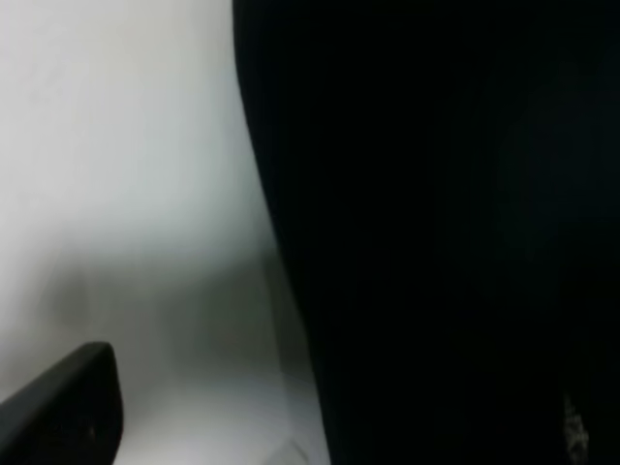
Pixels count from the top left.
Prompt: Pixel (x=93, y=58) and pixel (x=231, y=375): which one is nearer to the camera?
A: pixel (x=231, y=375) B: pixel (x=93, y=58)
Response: B

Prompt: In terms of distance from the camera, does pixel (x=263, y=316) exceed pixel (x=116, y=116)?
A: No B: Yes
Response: B

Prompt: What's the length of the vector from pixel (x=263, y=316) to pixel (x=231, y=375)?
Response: 18 mm

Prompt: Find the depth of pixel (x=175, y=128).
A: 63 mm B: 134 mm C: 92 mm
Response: B

